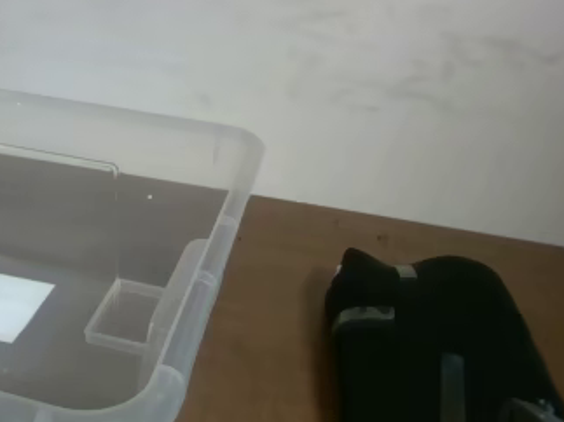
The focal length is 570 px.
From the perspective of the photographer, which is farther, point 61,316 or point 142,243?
point 142,243

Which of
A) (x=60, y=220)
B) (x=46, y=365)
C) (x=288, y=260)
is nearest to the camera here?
(x=46, y=365)

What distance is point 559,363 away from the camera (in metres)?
0.453

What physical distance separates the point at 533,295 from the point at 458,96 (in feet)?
0.646

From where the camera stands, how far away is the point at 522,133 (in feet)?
1.970

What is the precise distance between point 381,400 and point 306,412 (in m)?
0.048

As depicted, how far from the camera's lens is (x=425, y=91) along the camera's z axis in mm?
584

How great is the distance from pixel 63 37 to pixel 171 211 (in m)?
0.288

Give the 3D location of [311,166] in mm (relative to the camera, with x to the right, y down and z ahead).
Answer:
(28, -47, 620)

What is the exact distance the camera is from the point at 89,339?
1.172 ft

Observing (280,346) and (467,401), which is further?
(280,346)

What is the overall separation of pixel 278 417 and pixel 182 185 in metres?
0.163

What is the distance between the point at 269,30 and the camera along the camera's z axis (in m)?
0.561

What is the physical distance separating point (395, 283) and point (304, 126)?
237mm

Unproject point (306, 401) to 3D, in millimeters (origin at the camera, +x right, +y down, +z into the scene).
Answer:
(14, 120, 357)

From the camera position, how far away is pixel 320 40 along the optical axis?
565mm

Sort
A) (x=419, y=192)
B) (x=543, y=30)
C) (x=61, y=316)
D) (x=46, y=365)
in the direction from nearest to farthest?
1. (x=46, y=365)
2. (x=61, y=316)
3. (x=543, y=30)
4. (x=419, y=192)

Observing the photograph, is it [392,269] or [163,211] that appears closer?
[163,211]

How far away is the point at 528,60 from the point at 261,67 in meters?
0.243

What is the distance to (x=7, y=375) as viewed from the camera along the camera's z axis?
1.030 feet

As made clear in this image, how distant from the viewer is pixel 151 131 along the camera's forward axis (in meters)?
0.374

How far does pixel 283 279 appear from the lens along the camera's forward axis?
0.484m

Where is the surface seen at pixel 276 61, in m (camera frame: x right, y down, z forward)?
(-0.008, -0.147, 0.574)
